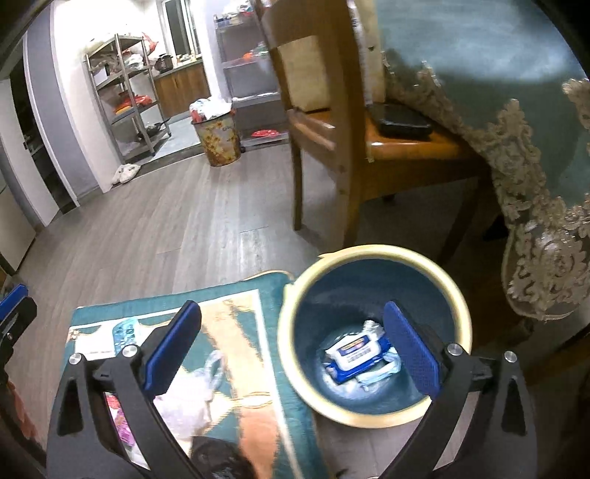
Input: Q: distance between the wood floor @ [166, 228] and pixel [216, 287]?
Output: 68.4 cm
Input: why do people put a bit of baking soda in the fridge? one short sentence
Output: It helps absorb unpleasant smells.
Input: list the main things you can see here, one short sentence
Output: There's a chair, a table with a lace-edged cloth, a round bin with a packet in it, a patterned mat with plastic bags on it, metal shelves, a second bin and a pair of shoes.
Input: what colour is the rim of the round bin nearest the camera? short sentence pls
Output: The rim is pale yellow.
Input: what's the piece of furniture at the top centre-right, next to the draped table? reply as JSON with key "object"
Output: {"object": "wooden chair"}
